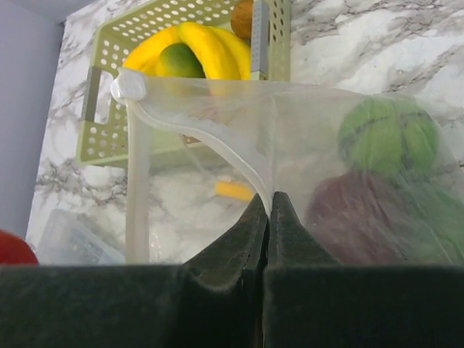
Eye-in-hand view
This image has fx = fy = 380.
Operator: please estimate depth for the green fruit located at (x=388, y=137)
Roughly is fine. Write numbers in words.
Robot: Thirty-five centimetres
Operator: In the real world, how wide is the green fruit located at (x=388, y=137)? Roughly is fine. Write numbers in words.
Robot: Nine centimetres
Operator: Estimate depth: the yellow banana located at (x=216, y=58). Roughly is fine. Write numbers in words.
Robot: Forty-two centimetres
Operator: Depth of the bag located at (x=370, y=178) from the viewer? Roughly is fine. Write numbers in words.
Robot: Thirty-four centimetres
